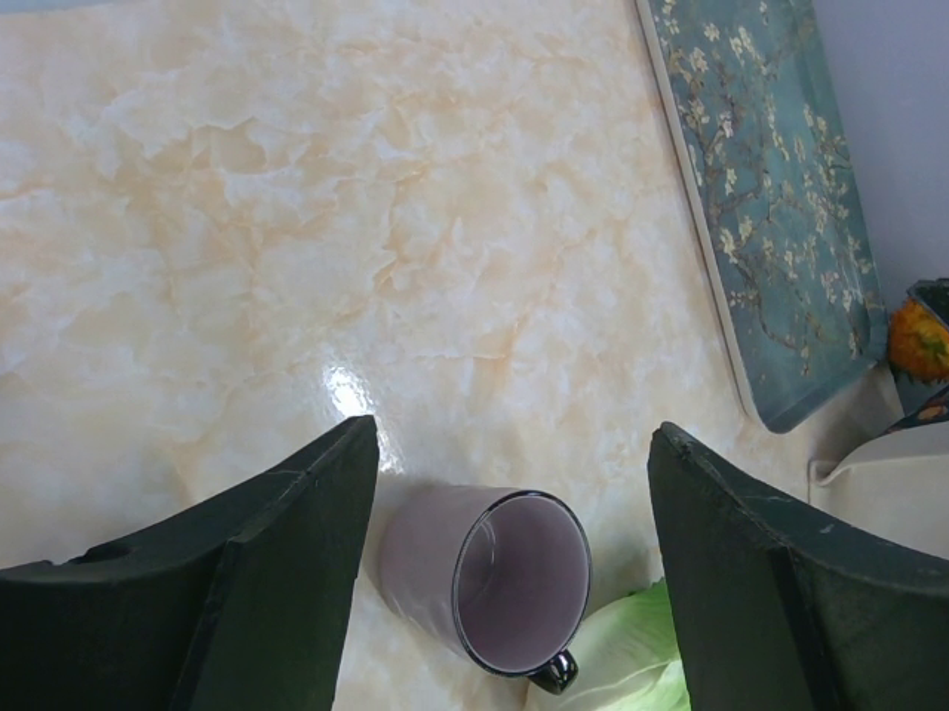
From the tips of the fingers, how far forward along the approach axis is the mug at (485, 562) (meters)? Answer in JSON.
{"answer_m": 0.078}

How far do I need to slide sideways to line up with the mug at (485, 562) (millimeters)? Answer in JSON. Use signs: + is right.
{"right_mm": -14}

